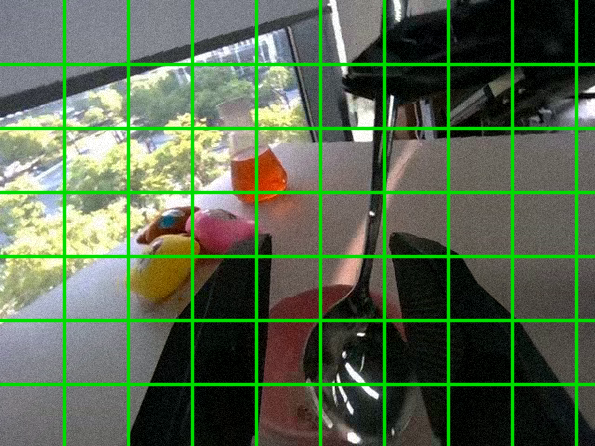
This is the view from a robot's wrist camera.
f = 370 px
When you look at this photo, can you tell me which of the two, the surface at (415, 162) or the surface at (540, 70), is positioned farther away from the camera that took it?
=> the surface at (415, 162)
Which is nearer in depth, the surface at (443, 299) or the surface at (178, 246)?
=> the surface at (443, 299)
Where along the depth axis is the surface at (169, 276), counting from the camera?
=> 451mm
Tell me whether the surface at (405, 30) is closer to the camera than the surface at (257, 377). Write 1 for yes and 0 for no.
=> 0
